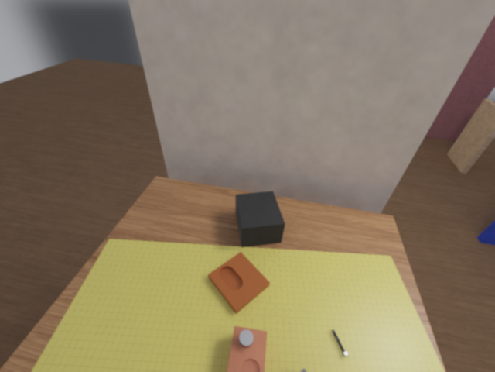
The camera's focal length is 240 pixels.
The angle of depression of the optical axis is 41°.
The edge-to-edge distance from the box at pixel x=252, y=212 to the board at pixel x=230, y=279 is 2cm.
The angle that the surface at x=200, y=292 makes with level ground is 0°.
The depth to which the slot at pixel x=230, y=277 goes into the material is 1cm.
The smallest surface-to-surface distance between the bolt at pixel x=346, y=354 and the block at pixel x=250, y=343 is 12cm.
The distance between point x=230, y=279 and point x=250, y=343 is 15cm.
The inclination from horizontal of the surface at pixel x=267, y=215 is 0°.
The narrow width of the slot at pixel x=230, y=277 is 3cm.
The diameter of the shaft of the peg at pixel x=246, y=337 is 2cm.
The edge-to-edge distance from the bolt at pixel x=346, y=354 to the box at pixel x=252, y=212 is 21cm.
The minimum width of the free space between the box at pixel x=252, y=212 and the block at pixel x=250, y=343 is 19cm.
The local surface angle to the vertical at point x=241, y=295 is 90°.
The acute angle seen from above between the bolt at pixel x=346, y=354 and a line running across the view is 73°.
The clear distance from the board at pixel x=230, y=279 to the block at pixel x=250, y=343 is 4cm.
